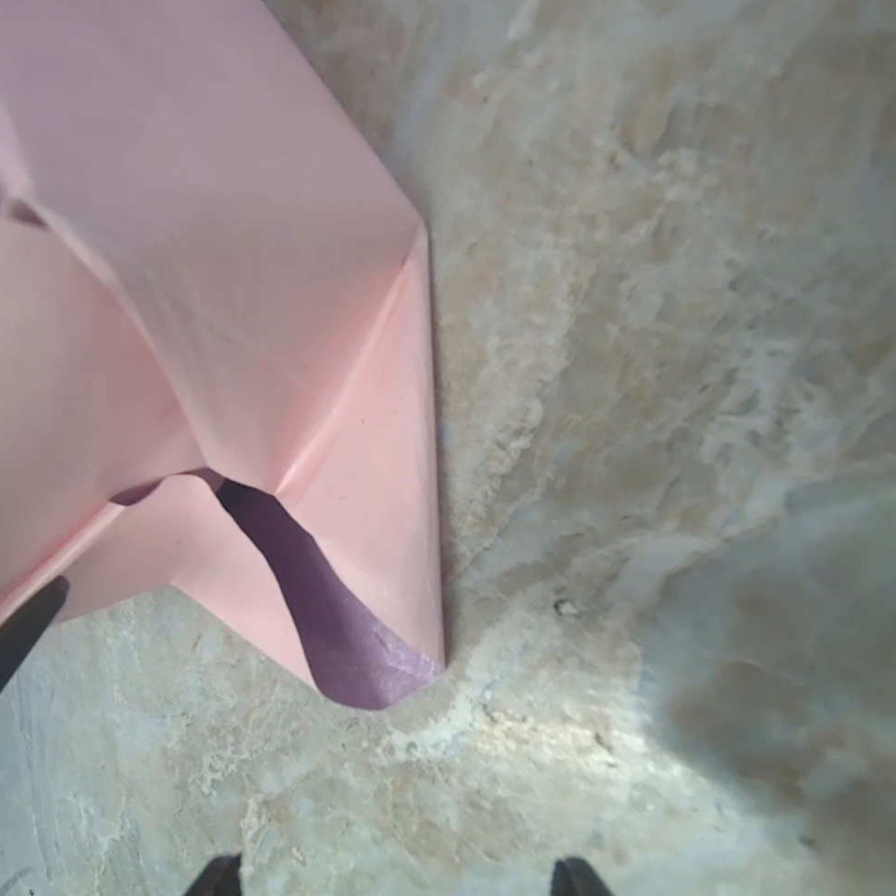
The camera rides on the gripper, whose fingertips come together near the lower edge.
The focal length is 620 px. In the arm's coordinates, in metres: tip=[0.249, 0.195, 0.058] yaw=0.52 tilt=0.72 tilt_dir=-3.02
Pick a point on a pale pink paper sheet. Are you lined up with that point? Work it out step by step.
Pale pink paper sheet: pixel (61, 211)
Where the gripper would land if lowered straight down: (529, 757)
Gap right in the image ≈ -0.040 m
Gap up in the image ≈ 0.092 m
Image right, in the arm's axes = (cos(yaw), sin(yaw)) = (cos(0.52), sin(0.52)) = (0.868, 0.497)
Image up, in the arm's axes = (-sin(yaw), cos(yaw)) = (-0.497, 0.868)
Move = gap right · image right + gap up · image up = -0.040 · (0.868, 0.497) + 0.092 · (-0.497, 0.868) = (-0.080, 0.060) m
Target = tip + move = (0.249, 0.195) + (-0.080, 0.060) = (0.169, 0.255) m
Length of the move = √((-0.080)² + 0.060²) = 0.100 m
Lined up (within 0.02 m)? 0.100 ≥ 0.02, so no
